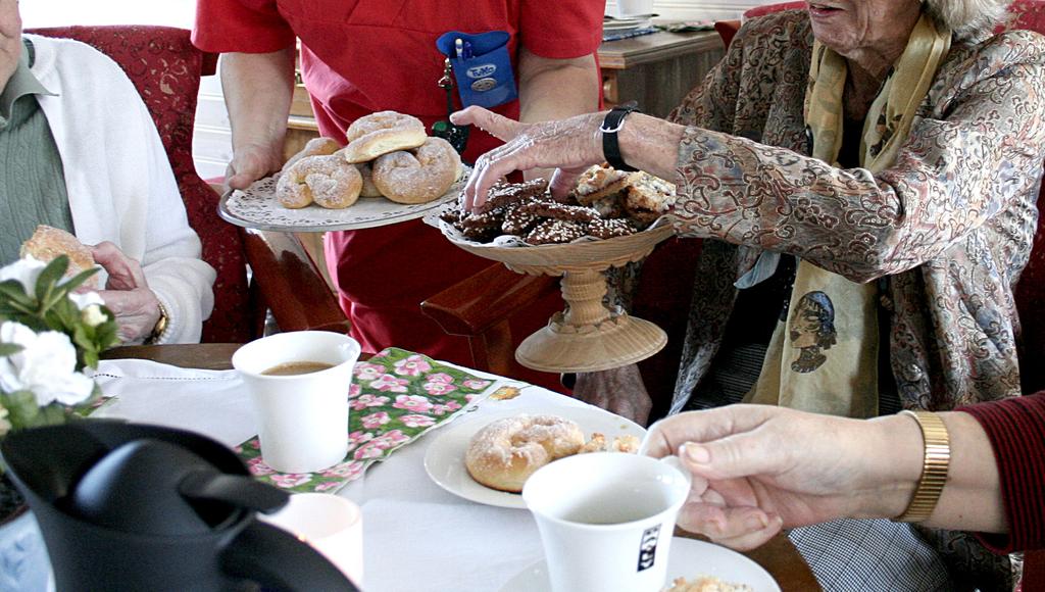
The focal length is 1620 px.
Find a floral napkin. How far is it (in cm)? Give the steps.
Pixel: (382, 416)
Opposite edges: (266, 481), (461, 371)
Size in the image = sqrt((461 - 266)**2 + (481 - 371)**2) = 224 px
Actual size ~ 22.3 cm
Distance from the camera = focal length * actual size / size in the image = 1620 * 22.3 / 224 = 161.3 cm
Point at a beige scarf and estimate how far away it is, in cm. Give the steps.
Pixel: (817, 294)
Opposite edges: (808, 410), (924, 14)
Size in the image = sqrt((924 - 808)**2 + (410 - 14)**2) = 413 px
Actual size ~ 50.6 cm
Distance from the camera = focal length * actual size / size in the image = 1620 * 50.6 / 413 = 198.5 cm
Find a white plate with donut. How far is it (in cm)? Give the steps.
Pixel: (317, 216)
Opposite edges: (217, 210), (455, 198)
Size in the image = sqrt((455 - 217)**2 + (210 - 198)**2) = 238 px
Actual size ~ 29.8 cm
Distance from the camera = focal length * actual size / size in the image = 1620 * 29.8 / 238 = 202.8 cm
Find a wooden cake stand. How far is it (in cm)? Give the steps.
Pixel: (583, 302)
Opposite edges: (443, 227), (644, 358)
Size in the image = sqrt((644 - 443)**2 + (358 - 227)**2) = 240 px
Actual size ~ 28.6 cm
Distance from the camera = focal length * actual size / size in the image = 1620 * 28.6 / 240 = 193.1 cm
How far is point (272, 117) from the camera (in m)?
2.47
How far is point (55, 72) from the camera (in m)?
2.06
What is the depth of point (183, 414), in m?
1.63
